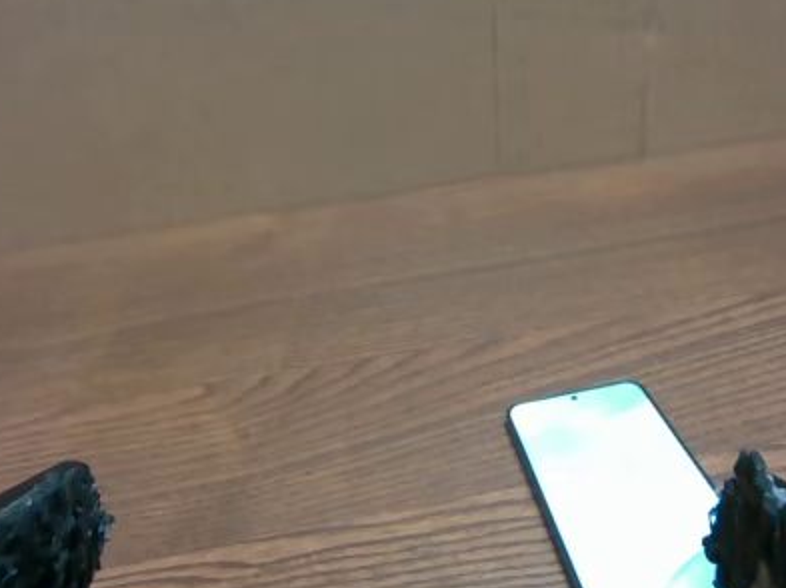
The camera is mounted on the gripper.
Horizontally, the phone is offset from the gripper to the right.
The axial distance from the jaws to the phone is 14.9 cm.
